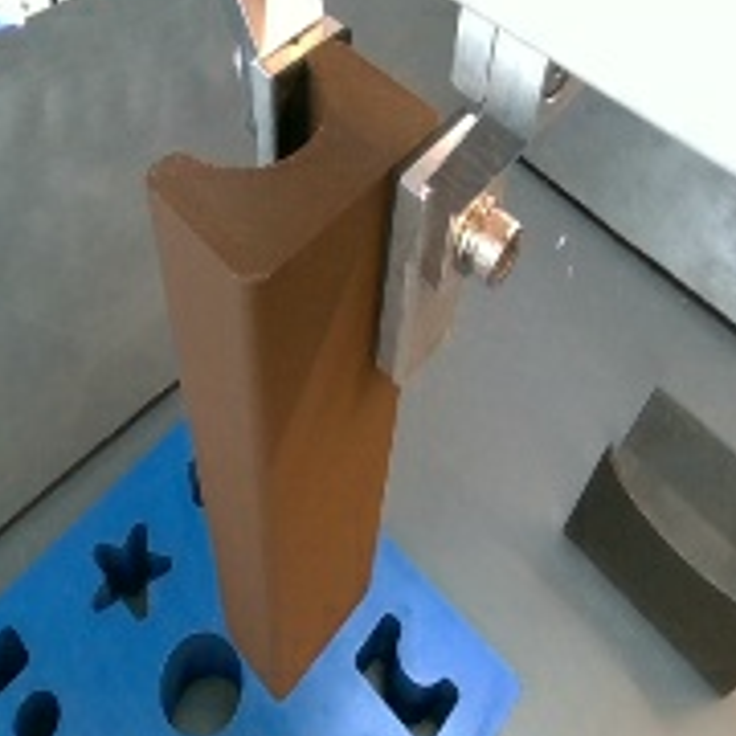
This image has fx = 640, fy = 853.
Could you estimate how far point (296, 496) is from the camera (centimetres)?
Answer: 15 centimetres
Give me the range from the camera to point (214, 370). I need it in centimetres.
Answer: 13 centimetres
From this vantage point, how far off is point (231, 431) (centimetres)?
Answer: 14 centimetres
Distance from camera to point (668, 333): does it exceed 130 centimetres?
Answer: No
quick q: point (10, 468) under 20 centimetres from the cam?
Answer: No
